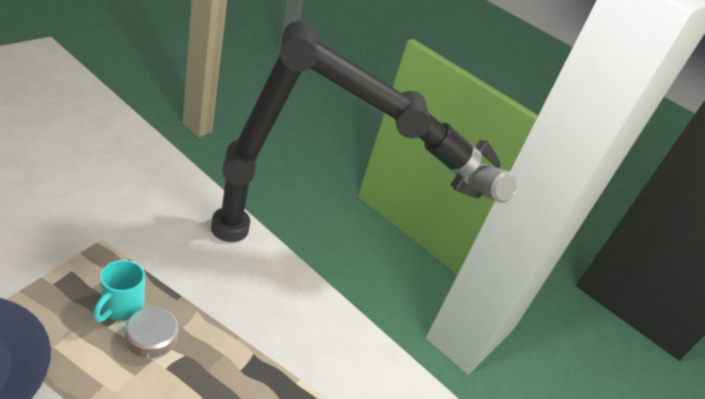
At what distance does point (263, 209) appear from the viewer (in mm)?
2679

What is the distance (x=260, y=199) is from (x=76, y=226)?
1523mm

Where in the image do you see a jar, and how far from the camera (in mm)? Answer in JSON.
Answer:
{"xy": [493, 183], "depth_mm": 1181}

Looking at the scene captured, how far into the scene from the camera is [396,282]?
254.2 cm

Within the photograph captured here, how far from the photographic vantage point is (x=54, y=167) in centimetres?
131.5

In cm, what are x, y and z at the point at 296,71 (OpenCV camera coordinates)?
(-9.4, -21.3, 104.2)

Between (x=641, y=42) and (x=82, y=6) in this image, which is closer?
(x=641, y=42)

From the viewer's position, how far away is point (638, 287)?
101.55 inches

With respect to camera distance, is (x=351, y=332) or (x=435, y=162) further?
(x=435, y=162)

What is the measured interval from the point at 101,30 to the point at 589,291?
2880mm

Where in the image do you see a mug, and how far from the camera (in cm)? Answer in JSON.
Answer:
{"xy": [120, 299], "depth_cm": 103.6}

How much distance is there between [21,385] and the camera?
93.4cm

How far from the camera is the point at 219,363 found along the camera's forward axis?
1.054 meters

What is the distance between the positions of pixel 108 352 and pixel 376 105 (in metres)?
0.607

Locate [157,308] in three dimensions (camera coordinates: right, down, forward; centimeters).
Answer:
(-33.3, 18.7, 106.6)

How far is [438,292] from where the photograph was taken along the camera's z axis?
100.60 inches

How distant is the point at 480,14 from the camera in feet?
16.504

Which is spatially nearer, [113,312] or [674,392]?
[113,312]

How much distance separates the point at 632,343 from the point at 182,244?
82.22 inches
